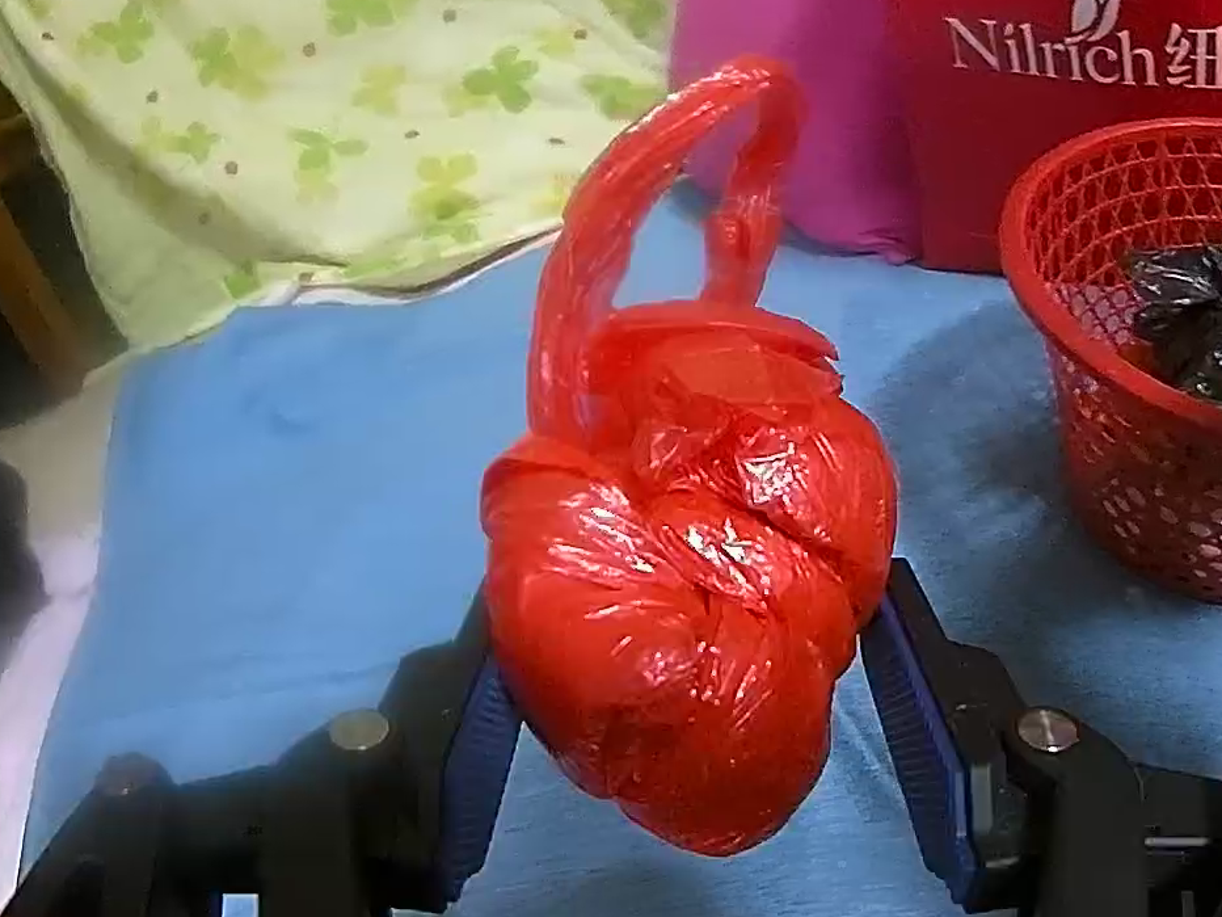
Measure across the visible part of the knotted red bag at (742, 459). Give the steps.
Real size ≈ 5.3 cm
Opposite edges: (526, 399), (897, 503)
Apparent size = √((897 - 526)² + (503 - 399)²) = 385 px
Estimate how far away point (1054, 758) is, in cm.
7.0
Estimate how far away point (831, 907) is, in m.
0.239
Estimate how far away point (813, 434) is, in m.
0.101
